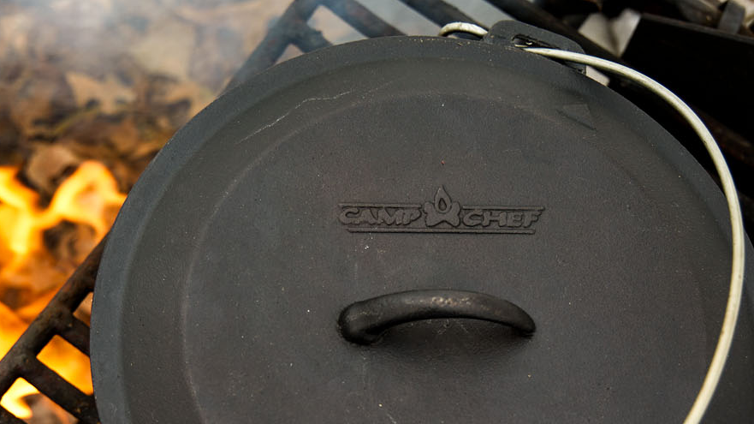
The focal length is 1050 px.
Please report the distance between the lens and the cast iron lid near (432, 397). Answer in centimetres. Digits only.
47.4
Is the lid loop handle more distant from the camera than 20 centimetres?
Yep
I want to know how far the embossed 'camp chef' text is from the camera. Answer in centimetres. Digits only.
49.3
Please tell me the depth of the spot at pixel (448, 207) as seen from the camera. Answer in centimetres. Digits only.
49.5
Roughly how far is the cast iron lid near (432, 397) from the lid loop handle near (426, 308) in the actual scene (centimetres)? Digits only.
5.4
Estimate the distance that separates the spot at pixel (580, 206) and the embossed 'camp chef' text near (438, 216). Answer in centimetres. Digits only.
7.1
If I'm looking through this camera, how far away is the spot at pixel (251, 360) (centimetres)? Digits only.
48.0
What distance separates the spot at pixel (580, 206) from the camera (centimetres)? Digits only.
50.7
